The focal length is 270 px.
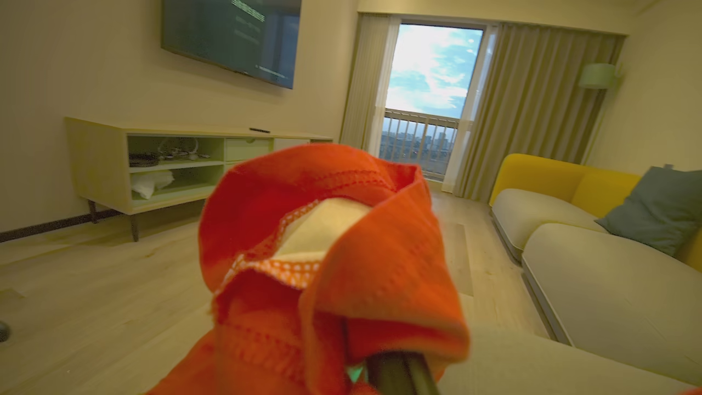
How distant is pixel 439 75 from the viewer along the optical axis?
3536 mm

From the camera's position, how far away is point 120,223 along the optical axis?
136.4 cm

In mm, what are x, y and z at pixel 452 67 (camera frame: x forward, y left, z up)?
(3471, -1302, 1667)

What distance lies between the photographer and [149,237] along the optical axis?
50.48 inches

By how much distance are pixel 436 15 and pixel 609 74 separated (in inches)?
74.52

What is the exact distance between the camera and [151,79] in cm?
137.0

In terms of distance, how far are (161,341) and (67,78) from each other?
1129 millimetres

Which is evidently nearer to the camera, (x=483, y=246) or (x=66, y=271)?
(x=66, y=271)

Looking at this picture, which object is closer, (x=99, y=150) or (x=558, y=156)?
(x=99, y=150)

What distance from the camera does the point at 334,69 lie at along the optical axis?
3.262m

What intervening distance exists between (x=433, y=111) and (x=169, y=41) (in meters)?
3.103

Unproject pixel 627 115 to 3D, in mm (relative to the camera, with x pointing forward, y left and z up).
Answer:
(2409, -2539, 759)

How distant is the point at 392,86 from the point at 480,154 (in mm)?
1467

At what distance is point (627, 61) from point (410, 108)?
2258 millimetres

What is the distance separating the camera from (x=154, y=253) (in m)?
1.161

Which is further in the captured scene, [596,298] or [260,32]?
[260,32]

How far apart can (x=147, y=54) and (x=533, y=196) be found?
2.630 meters

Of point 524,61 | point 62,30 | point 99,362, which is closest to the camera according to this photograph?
point 99,362

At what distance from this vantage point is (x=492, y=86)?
10.601 ft

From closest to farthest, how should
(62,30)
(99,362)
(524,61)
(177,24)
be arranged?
(99,362) → (62,30) → (177,24) → (524,61)

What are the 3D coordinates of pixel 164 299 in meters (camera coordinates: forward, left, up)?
(0.908, 0.628, -0.342)

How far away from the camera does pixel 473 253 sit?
1.745 m

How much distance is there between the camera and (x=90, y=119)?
3.857ft
